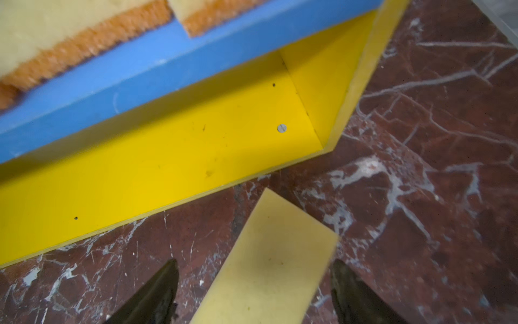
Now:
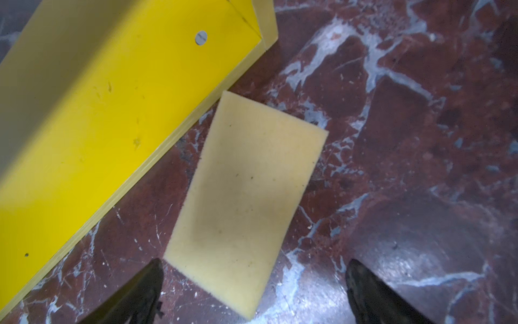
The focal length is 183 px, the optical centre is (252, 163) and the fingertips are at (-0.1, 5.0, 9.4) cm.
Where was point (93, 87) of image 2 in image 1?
[191, 122]
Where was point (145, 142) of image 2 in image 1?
[214, 176]
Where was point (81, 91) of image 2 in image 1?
[181, 120]
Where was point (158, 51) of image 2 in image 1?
[248, 122]
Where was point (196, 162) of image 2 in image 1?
[244, 209]
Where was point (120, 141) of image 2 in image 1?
[196, 166]
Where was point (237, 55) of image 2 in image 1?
[302, 150]
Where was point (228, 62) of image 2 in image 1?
[295, 152]
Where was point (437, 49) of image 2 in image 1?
[439, 206]
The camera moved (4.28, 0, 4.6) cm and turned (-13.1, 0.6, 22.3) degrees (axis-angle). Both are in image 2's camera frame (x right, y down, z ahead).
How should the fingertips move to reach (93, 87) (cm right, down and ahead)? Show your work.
Match in image 1: (191, 122)
Lens distortion: small
Corrected for the turn = (191, 122) rotated by (13.1, -0.6, -22.3) degrees = (165, 105)
Shift in x = 165 - 93 = 72 px
Pixels from centre = 165 - 252 = -87 px
Depth = (focal length · move right - pixels from centre · move ahead) / shift = (183 · 4.28 - (-87) · 4.6) / 72 = (783.24 - (-400.2)) / 72 = 1183.44 / 72 = 16.4 cm
Right of the camera ≈ -14.3 cm
Down from the camera ≈ -6.4 cm
Offset = (right, down, depth) - fingertips = (-14.3, -6.4, 16.4) - (-0.1, 5.0, 9.4) = (-14.2, -11.4, 7.0) cm
Would the fingertips close on that exact spot? no
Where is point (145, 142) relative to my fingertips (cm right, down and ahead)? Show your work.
Match in image 1: (214, 176)
Lens distortion: small
Corrected for the turn = (214, 176) rotated by (13.1, -0.6, -22.3) degrees = (212, 149)
Shift in x = 212 - 145 = 67 px
Pixels from centre = 212 - 252 = -40 px
Depth = (focal length · move right - pixels from centre · move ahead) / shift = (183 · 4.28 - (-40) · 4.6) / 67 = (783.24 - (-184)) / 67 = 967.24 / 67 = 14.4 cm
Right of the camera ≈ -8.5 cm
Down from the camera ≈ -1.5 cm
Offset = (right, down, depth) - fingertips = (-8.5, -1.5, 14.4) - (-0.1, 5.0, 9.4) = (-8.4, -6.5, 5.0) cm
Would the fingertips close on that exact spot? no
